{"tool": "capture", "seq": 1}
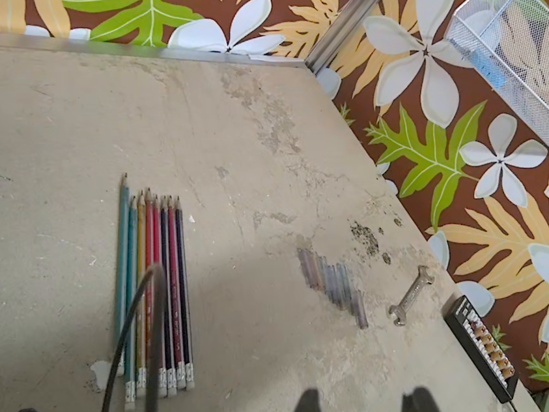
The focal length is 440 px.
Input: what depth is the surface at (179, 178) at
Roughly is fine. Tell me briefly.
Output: Roughly 528 millimeters from the viewpoint.
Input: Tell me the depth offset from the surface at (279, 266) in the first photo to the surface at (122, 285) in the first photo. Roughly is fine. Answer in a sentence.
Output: I'd say -116 millimeters.
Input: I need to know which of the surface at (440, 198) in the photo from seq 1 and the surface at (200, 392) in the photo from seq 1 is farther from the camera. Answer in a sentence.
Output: The surface at (440, 198) in the photo from seq 1 is more distant.
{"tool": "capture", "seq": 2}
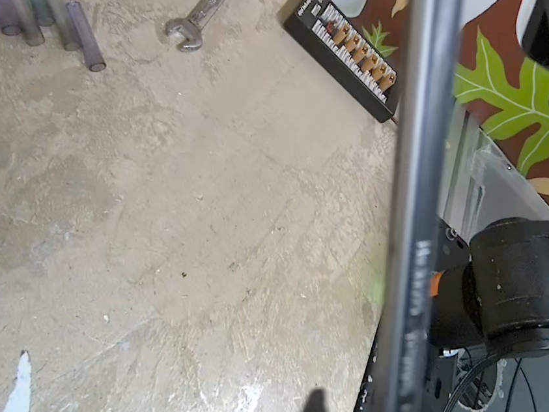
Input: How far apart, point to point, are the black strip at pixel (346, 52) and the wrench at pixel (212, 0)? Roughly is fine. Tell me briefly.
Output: Around 137 millimeters, point to point.
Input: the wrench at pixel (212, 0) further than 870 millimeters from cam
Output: no
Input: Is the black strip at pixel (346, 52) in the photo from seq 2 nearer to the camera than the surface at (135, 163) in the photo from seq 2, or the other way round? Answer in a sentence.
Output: The closer one is the surface at (135, 163) in the photo from seq 2.
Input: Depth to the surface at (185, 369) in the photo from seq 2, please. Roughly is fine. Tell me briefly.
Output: Estimated at 287 millimeters.
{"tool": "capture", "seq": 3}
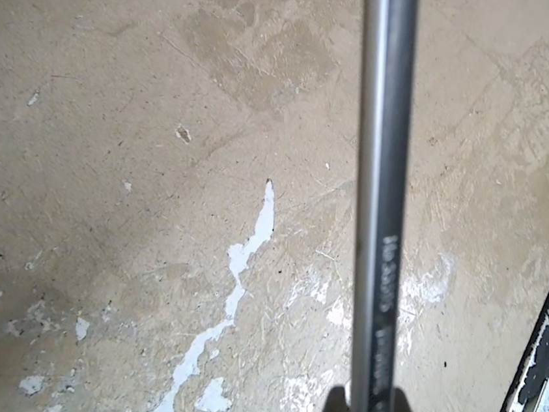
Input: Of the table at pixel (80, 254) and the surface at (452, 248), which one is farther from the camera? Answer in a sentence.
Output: The surface at (452, 248) is farther.
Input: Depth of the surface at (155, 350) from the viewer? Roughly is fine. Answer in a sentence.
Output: It's 236 millimeters away.
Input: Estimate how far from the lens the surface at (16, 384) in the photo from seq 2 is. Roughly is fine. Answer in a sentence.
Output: It's roughly 249 millimeters from the lens.
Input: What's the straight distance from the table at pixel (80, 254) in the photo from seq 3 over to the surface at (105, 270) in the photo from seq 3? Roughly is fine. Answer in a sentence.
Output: It's about 13 millimeters.
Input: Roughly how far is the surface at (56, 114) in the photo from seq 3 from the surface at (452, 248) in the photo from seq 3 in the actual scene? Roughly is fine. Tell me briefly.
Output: roughly 239 millimeters
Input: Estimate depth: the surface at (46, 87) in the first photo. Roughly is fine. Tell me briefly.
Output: 498 millimeters.
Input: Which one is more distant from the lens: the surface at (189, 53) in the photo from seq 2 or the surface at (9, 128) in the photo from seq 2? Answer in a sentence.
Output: I'd go with the surface at (189, 53) in the photo from seq 2.
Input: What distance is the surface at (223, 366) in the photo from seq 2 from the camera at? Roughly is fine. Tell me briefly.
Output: Depth: 298 millimeters.
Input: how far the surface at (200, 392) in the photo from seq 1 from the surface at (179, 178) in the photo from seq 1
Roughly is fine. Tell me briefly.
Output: Estimated: 218 millimeters.
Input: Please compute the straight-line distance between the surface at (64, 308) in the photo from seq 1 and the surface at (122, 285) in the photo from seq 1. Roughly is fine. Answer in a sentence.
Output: My estimate is 44 millimeters.
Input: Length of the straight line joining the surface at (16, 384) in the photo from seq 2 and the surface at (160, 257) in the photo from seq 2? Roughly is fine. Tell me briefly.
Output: Just about 88 millimeters.
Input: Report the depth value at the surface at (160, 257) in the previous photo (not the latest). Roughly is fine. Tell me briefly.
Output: Approximately 301 millimeters.
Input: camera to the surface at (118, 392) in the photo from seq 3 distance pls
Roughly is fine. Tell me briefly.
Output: Around 231 millimeters.
